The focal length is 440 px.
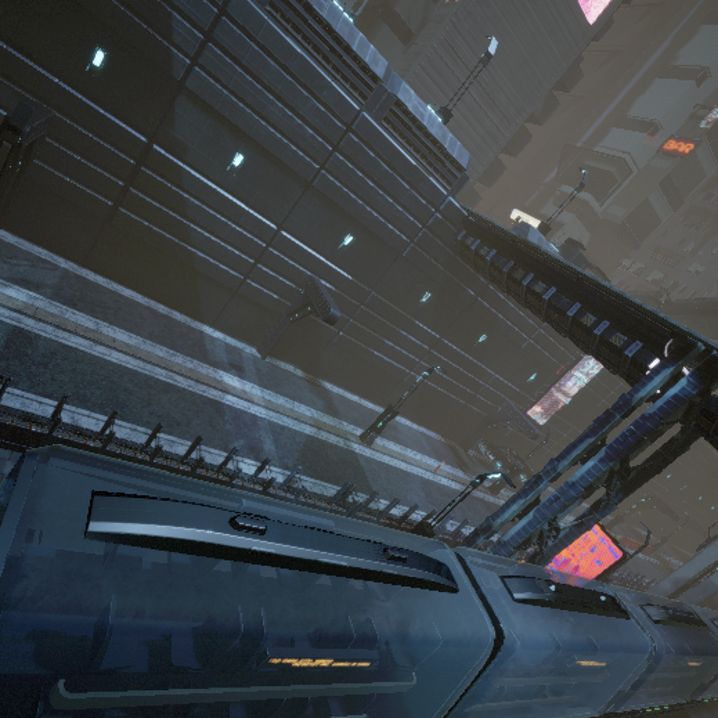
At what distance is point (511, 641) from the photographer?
955 centimetres

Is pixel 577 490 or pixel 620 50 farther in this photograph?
pixel 620 50

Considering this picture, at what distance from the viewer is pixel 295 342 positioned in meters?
23.8

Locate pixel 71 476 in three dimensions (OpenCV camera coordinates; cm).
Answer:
(-693, 283, 1042)

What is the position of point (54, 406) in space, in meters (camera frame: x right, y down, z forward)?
(-8.24, 1.27, 11.69)

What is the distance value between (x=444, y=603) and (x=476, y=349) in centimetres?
2133

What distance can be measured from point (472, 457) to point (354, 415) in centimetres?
1286

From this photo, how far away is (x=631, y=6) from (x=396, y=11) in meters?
46.8

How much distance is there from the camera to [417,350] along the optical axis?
88.0 feet

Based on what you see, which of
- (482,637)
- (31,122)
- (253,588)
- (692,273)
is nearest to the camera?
(253,588)

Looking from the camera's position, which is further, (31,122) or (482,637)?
(31,122)

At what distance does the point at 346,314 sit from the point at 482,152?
1859 centimetres

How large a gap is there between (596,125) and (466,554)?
182 ft

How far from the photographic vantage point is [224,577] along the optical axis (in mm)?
7074

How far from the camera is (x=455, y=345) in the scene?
28257 millimetres

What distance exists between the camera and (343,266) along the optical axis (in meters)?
22.3

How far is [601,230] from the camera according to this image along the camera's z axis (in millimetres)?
52572

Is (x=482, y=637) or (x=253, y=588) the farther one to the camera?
(x=482, y=637)

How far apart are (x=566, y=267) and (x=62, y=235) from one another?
20.1 m

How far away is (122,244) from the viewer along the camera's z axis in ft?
59.7

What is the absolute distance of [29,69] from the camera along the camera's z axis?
14135 mm

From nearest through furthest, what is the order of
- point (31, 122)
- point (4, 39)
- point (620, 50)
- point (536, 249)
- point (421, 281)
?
point (31, 122)
point (4, 39)
point (536, 249)
point (421, 281)
point (620, 50)

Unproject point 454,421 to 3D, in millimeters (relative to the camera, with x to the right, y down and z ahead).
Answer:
(6833, 4486, 32171)
